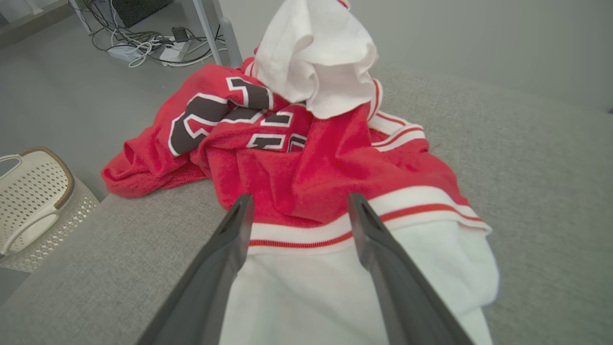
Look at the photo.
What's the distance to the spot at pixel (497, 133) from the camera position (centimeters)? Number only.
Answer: 17.7
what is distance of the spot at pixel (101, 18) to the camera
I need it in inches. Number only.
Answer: 56.4
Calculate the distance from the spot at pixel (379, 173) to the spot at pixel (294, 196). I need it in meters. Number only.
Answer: 0.047
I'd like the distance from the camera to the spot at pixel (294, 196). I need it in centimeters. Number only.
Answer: 13.2
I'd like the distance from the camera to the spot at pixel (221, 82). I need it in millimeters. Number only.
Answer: 139
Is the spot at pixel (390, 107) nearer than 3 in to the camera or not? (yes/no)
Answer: no
